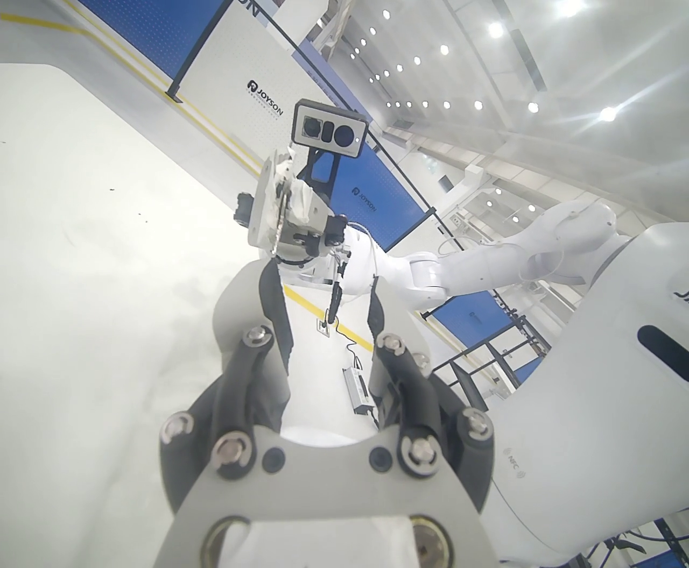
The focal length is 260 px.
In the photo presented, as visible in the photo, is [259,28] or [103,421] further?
[259,28]

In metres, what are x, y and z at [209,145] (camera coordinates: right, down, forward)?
(-1.263, -1.390, 2.528)

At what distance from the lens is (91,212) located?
32.0cm

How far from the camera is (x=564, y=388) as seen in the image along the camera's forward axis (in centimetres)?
32.2

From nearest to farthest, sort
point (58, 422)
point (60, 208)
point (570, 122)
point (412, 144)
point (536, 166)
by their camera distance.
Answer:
point (58, 422) → point (60, 208) → point (570, 122) → point (536, 166) → point (412, 144)

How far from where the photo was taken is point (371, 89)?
7130 millimetres

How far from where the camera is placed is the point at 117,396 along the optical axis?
0.748 feet

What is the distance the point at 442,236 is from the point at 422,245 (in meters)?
0.310

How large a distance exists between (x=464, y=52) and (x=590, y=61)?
2.566 m

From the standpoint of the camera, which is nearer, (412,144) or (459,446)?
(459,446)

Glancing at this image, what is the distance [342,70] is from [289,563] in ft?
29.804

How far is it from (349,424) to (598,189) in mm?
6719

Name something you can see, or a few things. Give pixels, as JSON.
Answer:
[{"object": "key", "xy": [280, 220]}]

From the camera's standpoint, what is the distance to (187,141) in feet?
7.359

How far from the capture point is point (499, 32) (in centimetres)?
414.3

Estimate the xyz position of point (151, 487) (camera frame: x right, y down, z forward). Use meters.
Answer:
(-0.157, 0.174, 0.206)

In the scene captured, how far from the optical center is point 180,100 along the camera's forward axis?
2.481 m

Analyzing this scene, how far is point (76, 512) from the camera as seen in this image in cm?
16.0
